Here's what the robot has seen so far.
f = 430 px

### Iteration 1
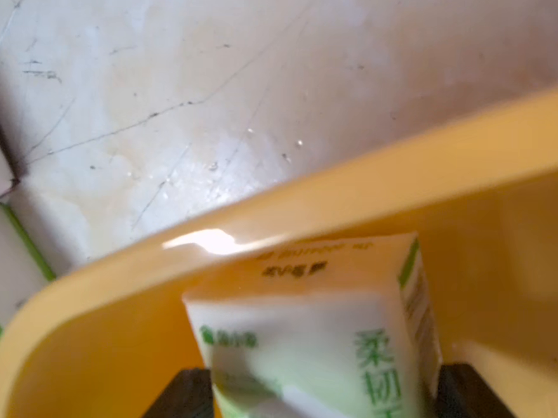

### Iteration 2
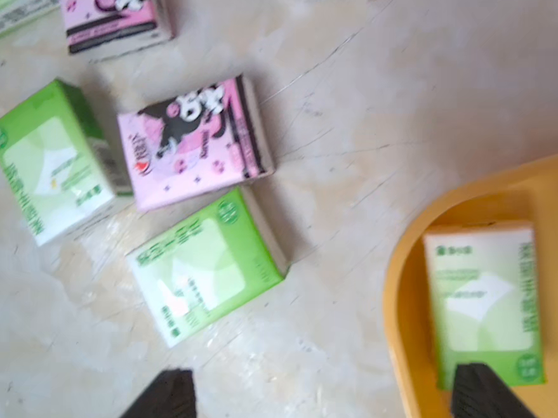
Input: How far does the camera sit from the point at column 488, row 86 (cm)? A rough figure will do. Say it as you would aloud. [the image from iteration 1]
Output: Nine centimetres
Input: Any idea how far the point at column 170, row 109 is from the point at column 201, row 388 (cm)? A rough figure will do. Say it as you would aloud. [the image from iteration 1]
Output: Seven centimetres
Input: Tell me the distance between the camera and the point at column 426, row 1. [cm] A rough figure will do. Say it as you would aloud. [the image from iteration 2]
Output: Twenty-three centimetres
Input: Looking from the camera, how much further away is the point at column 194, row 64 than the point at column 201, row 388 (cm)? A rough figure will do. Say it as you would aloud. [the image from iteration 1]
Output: Three centimetres
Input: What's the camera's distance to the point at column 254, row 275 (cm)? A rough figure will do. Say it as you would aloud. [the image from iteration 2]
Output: Twenty-four centimetres
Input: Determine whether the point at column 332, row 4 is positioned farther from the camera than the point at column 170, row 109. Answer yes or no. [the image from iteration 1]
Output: No
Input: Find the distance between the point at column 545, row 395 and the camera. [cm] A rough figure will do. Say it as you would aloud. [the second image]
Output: Twenty-three centimetres
